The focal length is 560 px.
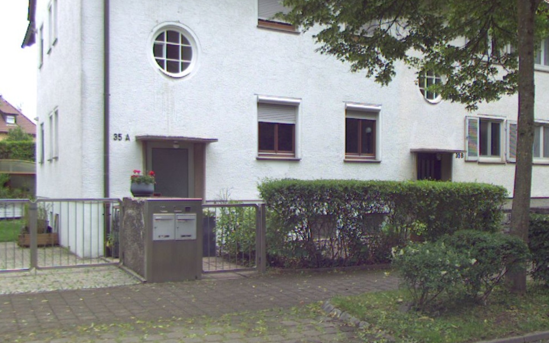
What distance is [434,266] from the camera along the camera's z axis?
590 cm

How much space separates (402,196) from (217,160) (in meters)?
4.05

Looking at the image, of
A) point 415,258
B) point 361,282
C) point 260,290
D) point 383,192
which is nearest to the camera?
point 415,258

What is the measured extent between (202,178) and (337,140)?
3631 millimetres

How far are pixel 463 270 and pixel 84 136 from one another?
758 centimetres

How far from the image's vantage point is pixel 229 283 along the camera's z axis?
8.04m

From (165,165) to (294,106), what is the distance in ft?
11.0

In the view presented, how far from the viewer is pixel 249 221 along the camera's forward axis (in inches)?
394

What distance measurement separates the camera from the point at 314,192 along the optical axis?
9.81 m

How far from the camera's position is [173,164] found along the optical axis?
1199 centimetres

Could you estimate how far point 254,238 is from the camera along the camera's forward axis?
9.33 m

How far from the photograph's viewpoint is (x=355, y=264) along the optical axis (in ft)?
33.5

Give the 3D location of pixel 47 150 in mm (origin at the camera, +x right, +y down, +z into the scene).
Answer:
(-6204, -561, 15312)

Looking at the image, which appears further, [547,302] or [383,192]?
[383,192]

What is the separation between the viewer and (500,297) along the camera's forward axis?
22.5 ft

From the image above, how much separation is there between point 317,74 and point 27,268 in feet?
25.1

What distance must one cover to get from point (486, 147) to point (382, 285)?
31.8ft

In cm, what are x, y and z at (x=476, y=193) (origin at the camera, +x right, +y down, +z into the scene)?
(425, 45, 1163)

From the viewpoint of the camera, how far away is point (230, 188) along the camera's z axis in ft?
40.2

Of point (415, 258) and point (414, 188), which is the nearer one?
point (415, 258)

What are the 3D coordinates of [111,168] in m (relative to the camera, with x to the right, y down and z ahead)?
(-3.22, -0.06, 11.05)

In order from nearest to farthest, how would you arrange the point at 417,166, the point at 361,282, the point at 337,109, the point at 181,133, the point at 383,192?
the point at 361,282
the point at 383,192
the point at 181,133
the point at 337,109
the point at 417,166

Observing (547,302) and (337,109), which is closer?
(547,302)
